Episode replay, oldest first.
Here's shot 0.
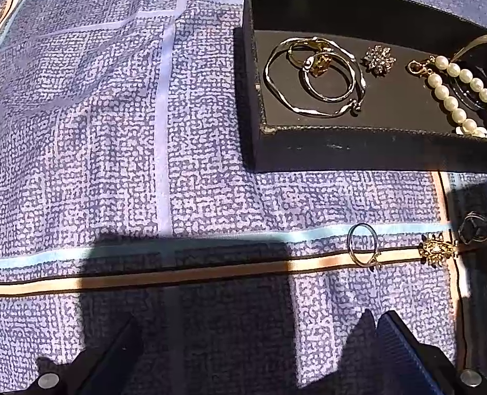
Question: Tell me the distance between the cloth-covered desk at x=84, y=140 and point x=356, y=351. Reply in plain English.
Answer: 16.0 centimeters or so.

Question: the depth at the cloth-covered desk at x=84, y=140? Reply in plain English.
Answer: Around 13.6 centimeters.

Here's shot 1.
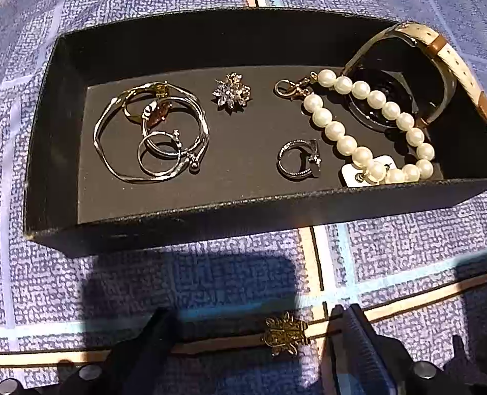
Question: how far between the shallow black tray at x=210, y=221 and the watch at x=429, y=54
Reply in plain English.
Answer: It comes to 11.4 centimeters.

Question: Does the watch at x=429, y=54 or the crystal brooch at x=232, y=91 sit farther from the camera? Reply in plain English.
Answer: The crystal brooch is deeper.

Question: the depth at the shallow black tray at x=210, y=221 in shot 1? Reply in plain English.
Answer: 10.3 centimeters, roughly.

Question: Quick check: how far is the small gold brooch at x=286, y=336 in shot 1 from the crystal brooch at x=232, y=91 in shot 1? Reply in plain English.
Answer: Somewhere around 11.1 centimeters.

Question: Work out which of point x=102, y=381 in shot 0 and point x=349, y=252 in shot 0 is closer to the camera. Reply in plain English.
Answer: It's point x=102, y=381 in shot 0.

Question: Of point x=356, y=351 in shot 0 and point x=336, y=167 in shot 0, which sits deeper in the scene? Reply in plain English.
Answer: I think point x=336, y=167 in shot 0.

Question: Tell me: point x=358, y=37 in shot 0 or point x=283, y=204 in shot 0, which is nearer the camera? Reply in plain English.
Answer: Point x=283, y=204 in shot 0 is the nearer one.

